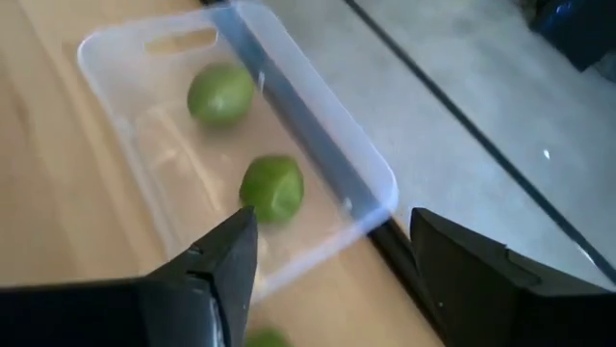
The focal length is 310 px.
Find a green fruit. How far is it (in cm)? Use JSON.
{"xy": [272, 183], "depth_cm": 22.4}
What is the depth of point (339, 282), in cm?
24.6
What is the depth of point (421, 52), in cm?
162.0
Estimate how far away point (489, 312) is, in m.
0.066
